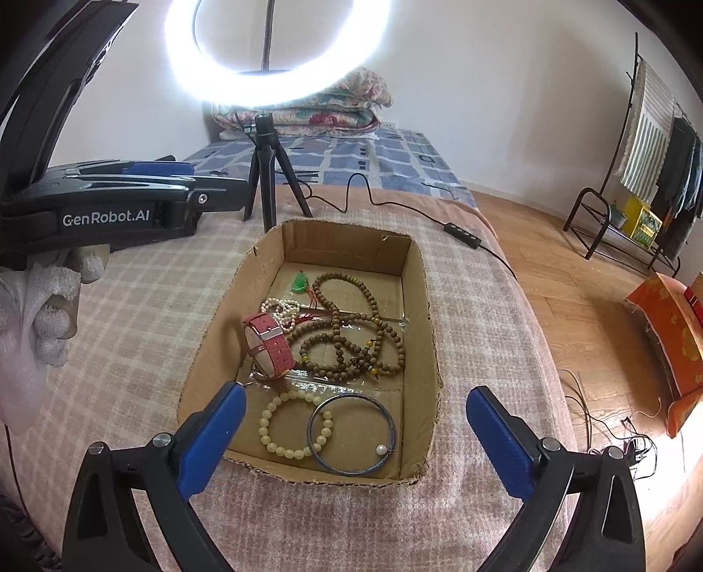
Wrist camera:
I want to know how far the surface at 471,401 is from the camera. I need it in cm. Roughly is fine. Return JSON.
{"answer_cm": 10}
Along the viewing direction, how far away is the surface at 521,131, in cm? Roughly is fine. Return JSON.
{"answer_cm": 120}
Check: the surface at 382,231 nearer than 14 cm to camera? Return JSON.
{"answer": false}
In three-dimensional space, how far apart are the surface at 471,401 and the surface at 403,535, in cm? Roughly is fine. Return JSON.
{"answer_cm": 14}
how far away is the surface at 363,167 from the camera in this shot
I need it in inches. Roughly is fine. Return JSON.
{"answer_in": 28}
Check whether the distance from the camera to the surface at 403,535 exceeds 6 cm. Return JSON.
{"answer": true}
